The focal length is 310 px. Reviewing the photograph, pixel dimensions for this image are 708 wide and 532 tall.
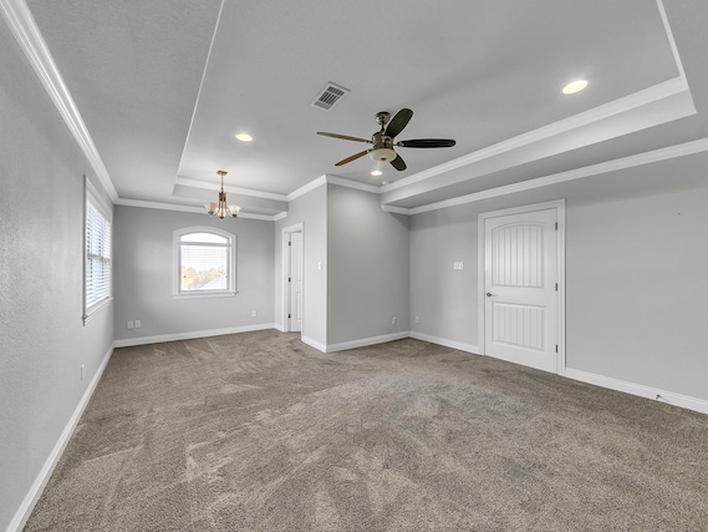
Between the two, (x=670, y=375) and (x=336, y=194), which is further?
(x=336, y=194)

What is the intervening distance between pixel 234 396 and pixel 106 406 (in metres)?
1.14

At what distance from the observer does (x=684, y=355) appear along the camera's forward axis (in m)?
2.91

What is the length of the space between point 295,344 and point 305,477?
3.41m

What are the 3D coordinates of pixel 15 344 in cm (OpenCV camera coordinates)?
(-171, 40, 159)

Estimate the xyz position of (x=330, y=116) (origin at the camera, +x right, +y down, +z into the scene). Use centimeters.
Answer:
(-22, -137, 287)

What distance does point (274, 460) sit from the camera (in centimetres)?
215

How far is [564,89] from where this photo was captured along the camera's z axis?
244 cm

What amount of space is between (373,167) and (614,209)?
2.83 meters

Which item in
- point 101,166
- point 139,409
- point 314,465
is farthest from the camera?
point 101,166

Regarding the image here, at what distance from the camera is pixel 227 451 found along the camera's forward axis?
225cm

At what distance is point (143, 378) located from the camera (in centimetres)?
374

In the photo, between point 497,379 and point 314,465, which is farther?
point 497,379

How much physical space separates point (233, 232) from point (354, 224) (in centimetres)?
269

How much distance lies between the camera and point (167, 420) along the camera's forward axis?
2710 mm

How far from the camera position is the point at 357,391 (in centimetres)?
331

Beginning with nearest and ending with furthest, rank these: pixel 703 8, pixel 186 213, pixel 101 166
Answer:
pixel 703 8, pixel 101 166, pixel 186 213

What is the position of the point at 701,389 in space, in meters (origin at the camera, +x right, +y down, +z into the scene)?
(3.15, 1.12, 2.82)

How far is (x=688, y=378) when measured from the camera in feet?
9.47

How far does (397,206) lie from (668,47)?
12.4 feet

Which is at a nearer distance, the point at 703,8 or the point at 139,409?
the point at 703,8

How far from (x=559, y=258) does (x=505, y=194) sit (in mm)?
1125

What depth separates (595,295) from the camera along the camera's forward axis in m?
3.51
